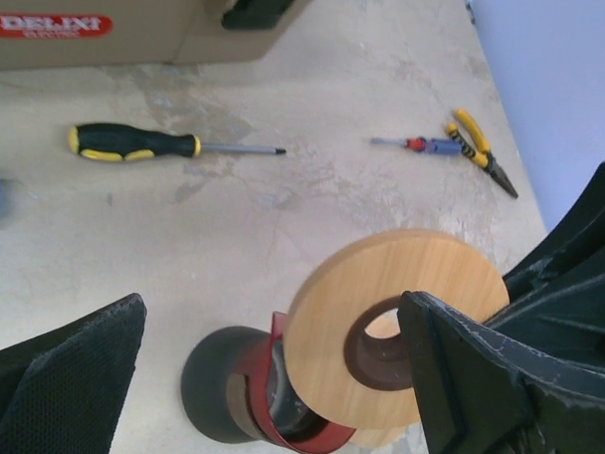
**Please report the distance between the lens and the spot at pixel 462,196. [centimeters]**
roughly 59.0 cm

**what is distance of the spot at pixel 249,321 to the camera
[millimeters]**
roughly 378 mm

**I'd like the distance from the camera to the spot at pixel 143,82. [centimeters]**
roughly 38.9 cm

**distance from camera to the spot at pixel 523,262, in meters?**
roughly 0.232 m

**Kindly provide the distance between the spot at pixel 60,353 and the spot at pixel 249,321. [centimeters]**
roughly 29.4 cm

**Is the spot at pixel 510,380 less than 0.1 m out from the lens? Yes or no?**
yes

